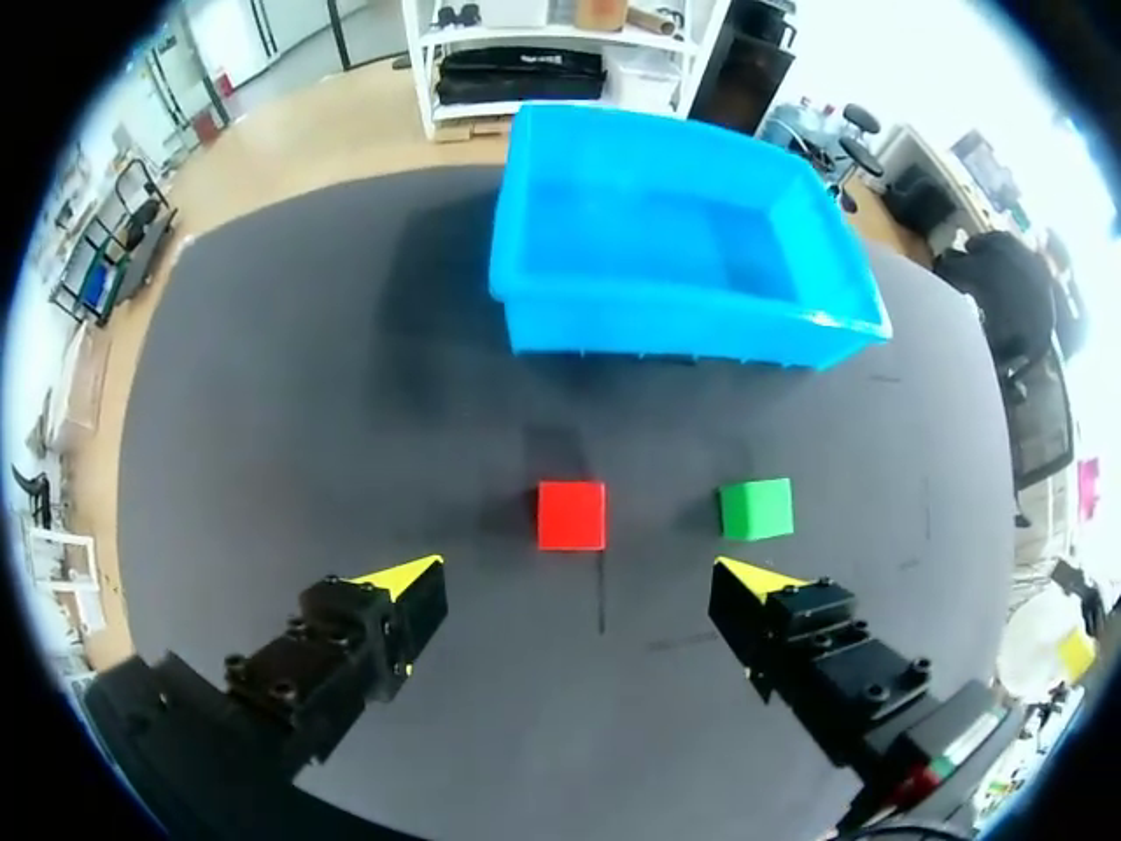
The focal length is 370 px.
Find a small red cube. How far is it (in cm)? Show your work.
Pixel: (573, 515)
Edge pixels: (571, 480), (571, 551)
Size in pixels = 551 - 480 = 71 px
True size: about 3.1 cm
Distance = focal length * true size / size in pixels = 370 * 3.1 / 71 = 16.2 cm
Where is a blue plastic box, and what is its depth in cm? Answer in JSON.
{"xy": [666, 326], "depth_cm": 17.2}
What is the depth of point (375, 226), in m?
0.220
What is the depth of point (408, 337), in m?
0.201
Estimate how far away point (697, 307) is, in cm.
14.6
